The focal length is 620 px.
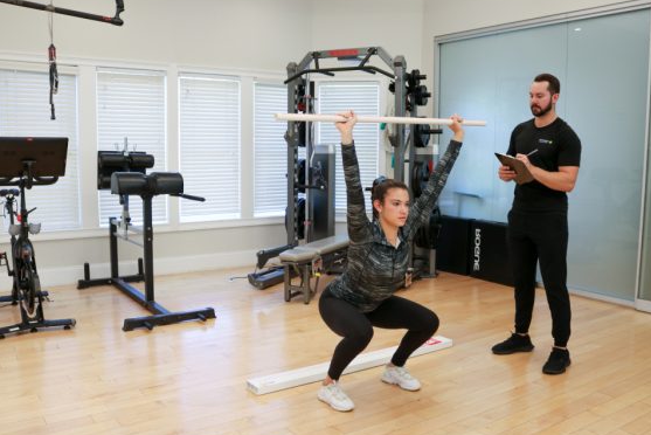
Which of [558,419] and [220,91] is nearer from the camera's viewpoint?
[558,419]

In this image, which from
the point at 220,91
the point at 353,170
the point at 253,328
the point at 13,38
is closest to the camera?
the point at 353,170

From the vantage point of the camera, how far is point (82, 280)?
557 centimetres

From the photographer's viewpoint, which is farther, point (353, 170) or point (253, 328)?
point (253, 328)

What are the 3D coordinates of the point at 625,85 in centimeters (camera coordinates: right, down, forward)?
(240, -105, 495)

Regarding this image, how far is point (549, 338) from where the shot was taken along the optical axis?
13.6 feet

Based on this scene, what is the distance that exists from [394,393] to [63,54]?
421 centimetres

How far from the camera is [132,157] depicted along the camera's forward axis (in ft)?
17.6

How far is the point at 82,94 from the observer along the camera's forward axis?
18.4 ft

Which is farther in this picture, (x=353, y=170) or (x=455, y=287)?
(x=455, y=287)

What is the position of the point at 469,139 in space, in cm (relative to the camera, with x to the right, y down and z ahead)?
(148, -80, 639)

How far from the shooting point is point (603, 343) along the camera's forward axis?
4.07m

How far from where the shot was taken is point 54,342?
4036 millimetres

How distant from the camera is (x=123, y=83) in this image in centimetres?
586

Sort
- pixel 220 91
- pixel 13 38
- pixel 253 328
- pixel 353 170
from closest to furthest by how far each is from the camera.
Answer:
pixel 353 170 → pixel 253 328 → pixel 13 38 → pixel 220 91

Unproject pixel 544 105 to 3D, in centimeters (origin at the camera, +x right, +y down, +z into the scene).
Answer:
(118, -60, 334)

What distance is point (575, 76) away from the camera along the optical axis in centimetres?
531

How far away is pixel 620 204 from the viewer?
5.06 meters

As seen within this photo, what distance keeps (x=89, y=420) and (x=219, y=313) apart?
1.90 metres

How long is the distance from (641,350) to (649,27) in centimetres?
250

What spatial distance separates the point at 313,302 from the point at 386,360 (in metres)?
1.56

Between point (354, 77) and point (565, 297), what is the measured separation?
400cm

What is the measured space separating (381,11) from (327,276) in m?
2.90
